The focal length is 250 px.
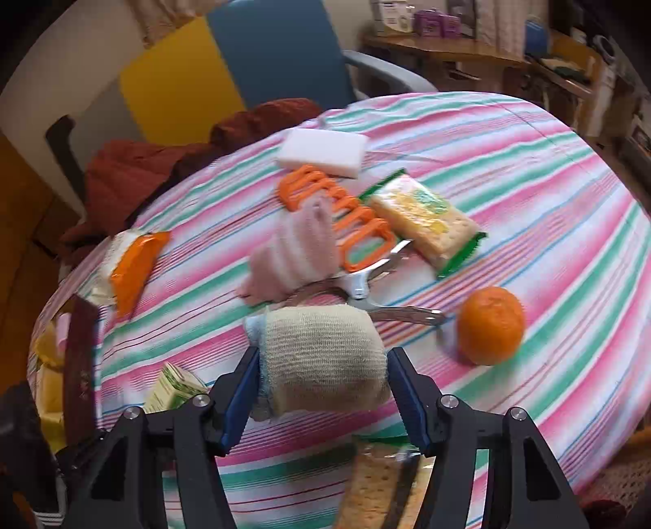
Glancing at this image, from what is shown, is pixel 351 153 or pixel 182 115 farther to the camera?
pixel 182 115

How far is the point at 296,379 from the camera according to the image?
0.11 meters

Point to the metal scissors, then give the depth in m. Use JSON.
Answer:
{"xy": [366, 293], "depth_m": 0.163}

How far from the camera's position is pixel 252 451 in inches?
5.60

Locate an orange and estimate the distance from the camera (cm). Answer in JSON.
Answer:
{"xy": [490, 325], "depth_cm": 11.0}

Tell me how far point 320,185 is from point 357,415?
0.19m

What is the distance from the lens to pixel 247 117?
346 millimetres

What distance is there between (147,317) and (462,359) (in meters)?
0.30

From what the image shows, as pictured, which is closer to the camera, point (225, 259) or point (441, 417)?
point (441, 417)

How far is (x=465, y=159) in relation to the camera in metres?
0.22

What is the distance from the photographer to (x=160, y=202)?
0.33 m

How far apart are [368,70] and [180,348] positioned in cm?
74.0

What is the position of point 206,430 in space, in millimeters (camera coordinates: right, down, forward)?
(-37, 46, 63)

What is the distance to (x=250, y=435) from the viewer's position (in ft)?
0.49

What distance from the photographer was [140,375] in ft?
0.63

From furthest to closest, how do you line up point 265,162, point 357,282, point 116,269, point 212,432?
point 265,162 → point 116,269 → point 357,282 → point 212,432

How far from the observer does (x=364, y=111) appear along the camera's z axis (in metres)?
0.30

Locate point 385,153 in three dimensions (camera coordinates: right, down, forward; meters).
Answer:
(0.069, -0.147, 0.249)

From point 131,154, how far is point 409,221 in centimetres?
52.6

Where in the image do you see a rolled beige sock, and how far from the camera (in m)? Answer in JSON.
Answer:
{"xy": [321, 358], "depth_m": 0.107}

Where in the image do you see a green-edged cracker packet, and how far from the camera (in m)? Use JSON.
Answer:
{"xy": [427, 221], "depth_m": 0.177}
